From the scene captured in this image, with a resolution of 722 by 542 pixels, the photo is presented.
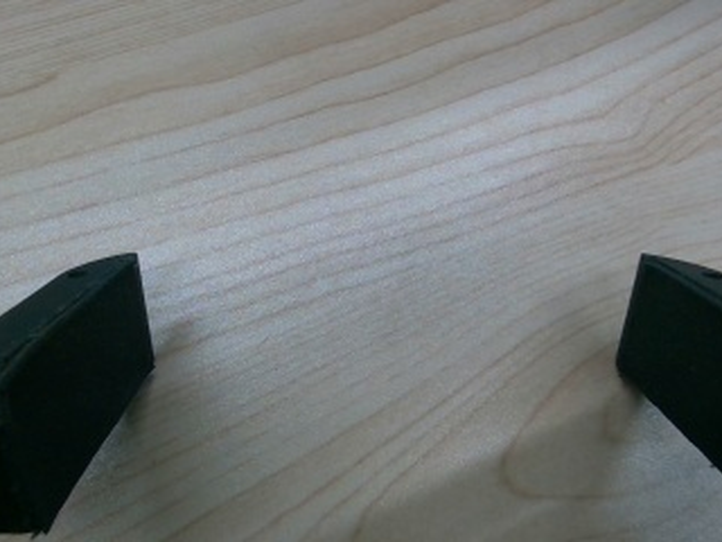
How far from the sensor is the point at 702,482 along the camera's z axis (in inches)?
3.87

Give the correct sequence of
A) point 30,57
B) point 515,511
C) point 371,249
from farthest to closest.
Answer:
point 30,57, point 371,249, point 515,511

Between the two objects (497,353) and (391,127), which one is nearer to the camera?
(497,353)

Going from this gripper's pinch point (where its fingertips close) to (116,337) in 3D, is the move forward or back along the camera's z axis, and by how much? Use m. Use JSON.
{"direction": "back", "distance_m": 0.035}

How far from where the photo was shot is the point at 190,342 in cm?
10.6

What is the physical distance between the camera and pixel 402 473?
0.316 ft

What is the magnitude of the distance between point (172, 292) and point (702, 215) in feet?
0.434

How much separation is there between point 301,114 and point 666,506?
0.406 ft

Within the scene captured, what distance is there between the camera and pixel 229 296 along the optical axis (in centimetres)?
11.1

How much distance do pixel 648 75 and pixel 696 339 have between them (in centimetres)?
10.6

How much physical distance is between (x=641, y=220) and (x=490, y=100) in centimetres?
5.2

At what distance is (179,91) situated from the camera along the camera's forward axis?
138 mm

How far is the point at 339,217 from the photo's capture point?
0.399 ft

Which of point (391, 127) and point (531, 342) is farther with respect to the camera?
point (391, 127)

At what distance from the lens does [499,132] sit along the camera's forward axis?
0.136 metres

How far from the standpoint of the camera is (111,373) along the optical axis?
0.076 m

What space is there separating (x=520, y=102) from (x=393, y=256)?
0.206ft

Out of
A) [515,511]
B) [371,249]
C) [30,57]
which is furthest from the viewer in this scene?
[30,57]

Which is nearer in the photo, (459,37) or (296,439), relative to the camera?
(296,439)

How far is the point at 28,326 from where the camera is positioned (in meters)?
0.063

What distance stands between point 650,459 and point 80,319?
0.108m

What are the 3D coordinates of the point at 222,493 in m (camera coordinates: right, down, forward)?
(-0.027, 0.043, 0.093)

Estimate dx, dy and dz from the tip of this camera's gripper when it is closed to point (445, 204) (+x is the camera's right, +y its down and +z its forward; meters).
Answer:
(0.015, -0.019, 0.013)

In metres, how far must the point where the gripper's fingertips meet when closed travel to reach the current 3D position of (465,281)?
0.019

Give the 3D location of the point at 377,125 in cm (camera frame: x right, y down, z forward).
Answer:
(0.5, -4.0, 13.5)

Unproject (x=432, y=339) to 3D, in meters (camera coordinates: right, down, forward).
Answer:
(0.016, 0.015, 0.109)

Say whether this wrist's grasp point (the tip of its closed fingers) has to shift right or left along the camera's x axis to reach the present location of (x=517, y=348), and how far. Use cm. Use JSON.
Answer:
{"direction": "right", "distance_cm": 2.8}
